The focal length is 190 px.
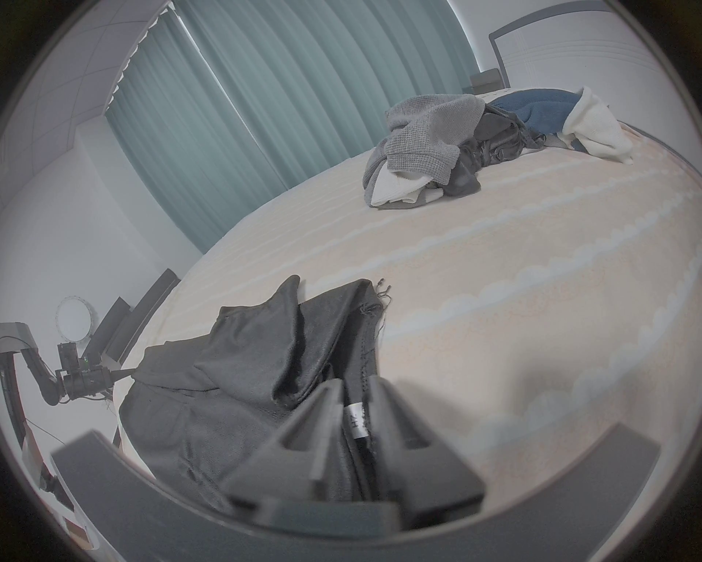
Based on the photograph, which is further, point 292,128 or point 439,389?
point 292,128

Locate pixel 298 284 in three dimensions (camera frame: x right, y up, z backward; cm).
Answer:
(-6.0, -0.5, -21.6)

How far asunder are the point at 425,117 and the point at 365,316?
0.24 m

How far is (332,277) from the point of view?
205mm

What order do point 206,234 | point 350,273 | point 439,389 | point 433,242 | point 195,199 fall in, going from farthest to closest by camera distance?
point 206,234, point 195,199, point 350,273, point 433,242, point 439,389

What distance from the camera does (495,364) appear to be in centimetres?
8.2

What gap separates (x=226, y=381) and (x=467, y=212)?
0.28m

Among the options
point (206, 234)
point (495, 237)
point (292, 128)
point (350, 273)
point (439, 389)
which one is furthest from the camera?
point (206, 234)

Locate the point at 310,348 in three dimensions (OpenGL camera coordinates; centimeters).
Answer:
(-2.8, -4.7, -12.6)

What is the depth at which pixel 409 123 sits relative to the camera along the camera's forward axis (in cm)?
18.6

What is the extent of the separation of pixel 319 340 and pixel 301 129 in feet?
5.14

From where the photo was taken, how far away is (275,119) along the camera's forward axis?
1.08 metres

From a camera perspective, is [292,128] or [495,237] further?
[292,128]

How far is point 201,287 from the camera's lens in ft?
1.63

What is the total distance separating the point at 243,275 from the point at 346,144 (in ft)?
4.27

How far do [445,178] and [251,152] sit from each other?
1693mm

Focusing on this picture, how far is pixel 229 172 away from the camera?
4.536ft

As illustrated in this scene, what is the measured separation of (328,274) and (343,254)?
34 mm

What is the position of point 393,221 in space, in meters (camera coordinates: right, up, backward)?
(0.055, 0.076, -0.234)

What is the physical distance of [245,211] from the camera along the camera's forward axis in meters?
1.67

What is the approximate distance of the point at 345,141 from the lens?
3.879 ft

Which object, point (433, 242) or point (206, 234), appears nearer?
point (433, 242)

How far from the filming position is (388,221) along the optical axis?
239mm
